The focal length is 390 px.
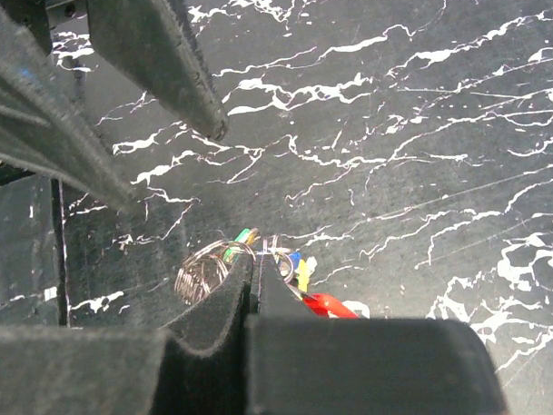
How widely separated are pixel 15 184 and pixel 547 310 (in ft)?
1.415

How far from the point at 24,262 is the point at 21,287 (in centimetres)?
2.0

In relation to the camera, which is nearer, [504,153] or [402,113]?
[504,153]

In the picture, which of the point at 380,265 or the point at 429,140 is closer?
the point at 380,265

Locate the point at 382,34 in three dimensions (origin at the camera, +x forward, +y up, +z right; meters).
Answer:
(0.357, 0.157, 0.096)

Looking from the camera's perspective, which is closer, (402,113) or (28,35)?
(28,35)

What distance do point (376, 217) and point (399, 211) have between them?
0.018 metres

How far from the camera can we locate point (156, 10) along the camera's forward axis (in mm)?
137

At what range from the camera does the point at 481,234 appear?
0.909 ft

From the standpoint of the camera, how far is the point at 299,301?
9.4cm

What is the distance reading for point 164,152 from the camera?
34.0cm

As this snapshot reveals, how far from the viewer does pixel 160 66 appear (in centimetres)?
15.3

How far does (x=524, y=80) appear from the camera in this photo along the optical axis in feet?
1.050

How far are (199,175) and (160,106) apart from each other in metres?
0.085

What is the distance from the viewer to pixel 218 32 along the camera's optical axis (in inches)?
15.17

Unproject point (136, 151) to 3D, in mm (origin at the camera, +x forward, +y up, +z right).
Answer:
(344, 49, -122)

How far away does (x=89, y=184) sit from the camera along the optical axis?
130 millimetres
